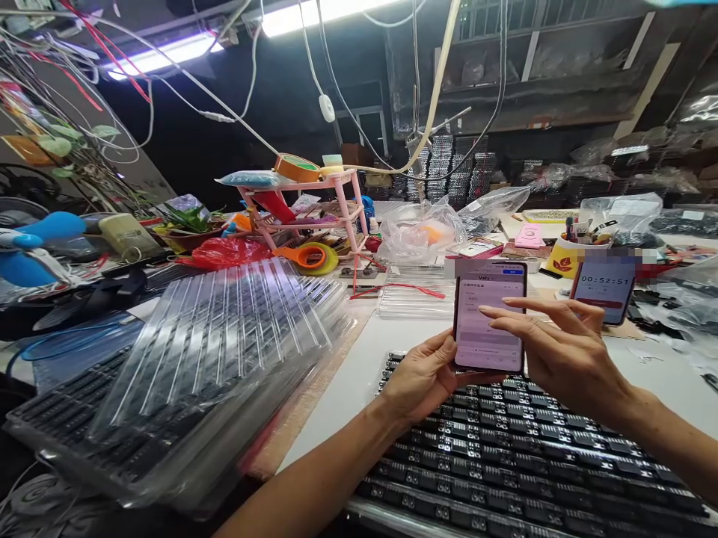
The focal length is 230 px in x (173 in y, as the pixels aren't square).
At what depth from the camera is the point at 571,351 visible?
0.152 meters

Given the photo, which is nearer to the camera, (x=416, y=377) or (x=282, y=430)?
(x=416, y=377)

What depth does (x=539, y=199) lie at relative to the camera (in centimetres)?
224.9

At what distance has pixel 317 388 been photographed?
1.217 ft

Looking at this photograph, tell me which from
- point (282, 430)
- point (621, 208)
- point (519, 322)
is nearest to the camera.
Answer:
point (519, 322)

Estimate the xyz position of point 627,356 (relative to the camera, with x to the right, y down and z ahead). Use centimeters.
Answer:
(41.8, 18.2, 31.3)

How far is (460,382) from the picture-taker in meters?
0.255

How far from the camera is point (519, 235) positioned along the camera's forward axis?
701 mm

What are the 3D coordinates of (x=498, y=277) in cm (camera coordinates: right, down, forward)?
(15.8, 1.3, 24.6)

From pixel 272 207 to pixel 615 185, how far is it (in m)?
2.973

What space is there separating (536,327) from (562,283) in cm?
47.7

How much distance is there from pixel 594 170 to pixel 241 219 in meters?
3.052

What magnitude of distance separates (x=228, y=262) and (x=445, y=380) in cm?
69.3

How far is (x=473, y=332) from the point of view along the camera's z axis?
24.8 cm

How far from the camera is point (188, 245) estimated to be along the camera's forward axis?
34.08 inches

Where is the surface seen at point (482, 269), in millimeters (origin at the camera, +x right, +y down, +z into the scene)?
(142, 0, 253)

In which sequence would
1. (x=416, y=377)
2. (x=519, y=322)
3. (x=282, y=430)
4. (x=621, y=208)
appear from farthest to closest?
1. (x=621, y=208)
2. (x=282, y=430)
3. (x=416, y=377)
4. (x=519, y=322)

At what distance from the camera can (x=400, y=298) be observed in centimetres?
51.9

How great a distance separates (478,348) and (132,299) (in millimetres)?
724

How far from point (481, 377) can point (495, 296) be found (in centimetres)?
12.1

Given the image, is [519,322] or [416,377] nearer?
[519,322]

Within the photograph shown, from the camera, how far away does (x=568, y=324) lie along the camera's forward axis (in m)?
0.172
